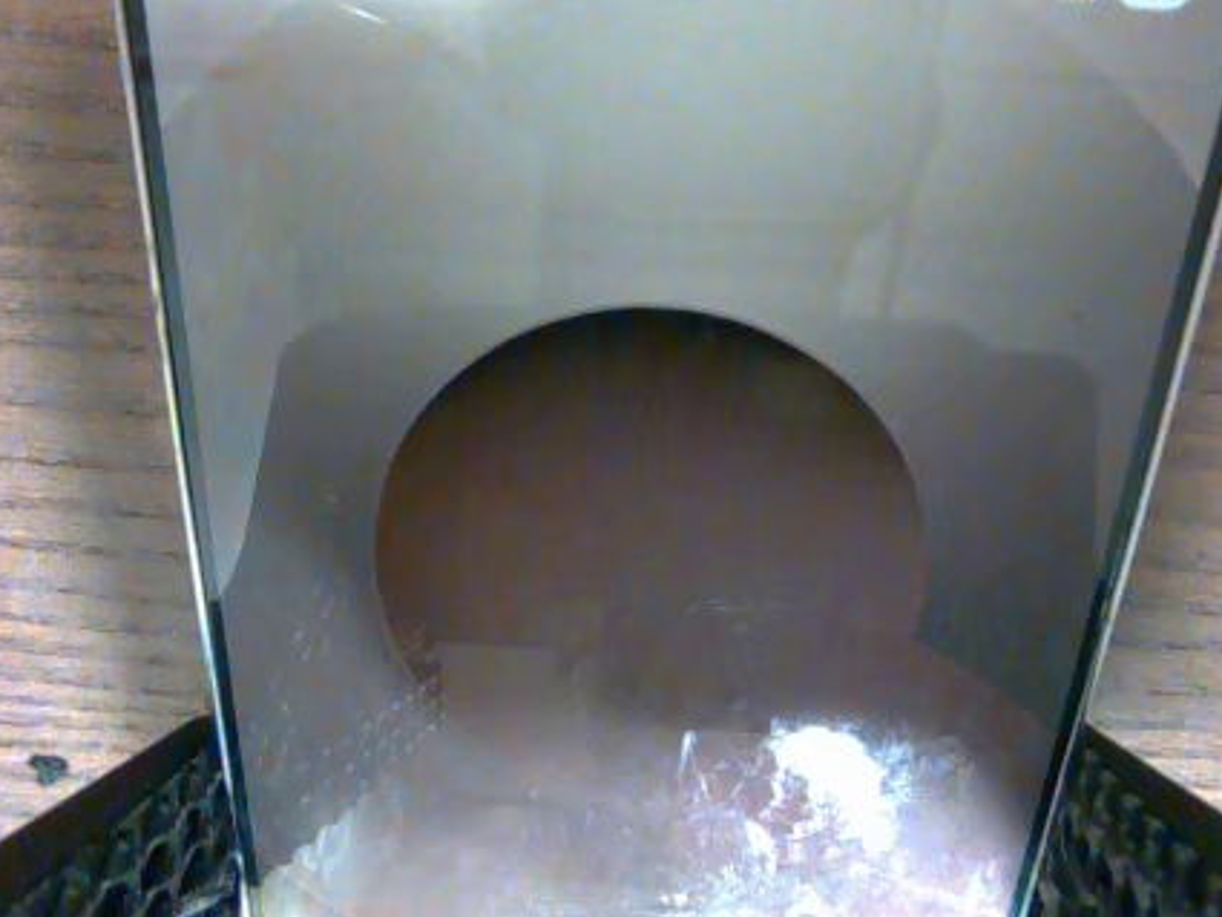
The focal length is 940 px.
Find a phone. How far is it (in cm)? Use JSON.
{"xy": [685, 231], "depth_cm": 7.3}
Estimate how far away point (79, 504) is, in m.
0.086
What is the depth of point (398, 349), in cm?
7.8
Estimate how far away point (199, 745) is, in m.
0.090
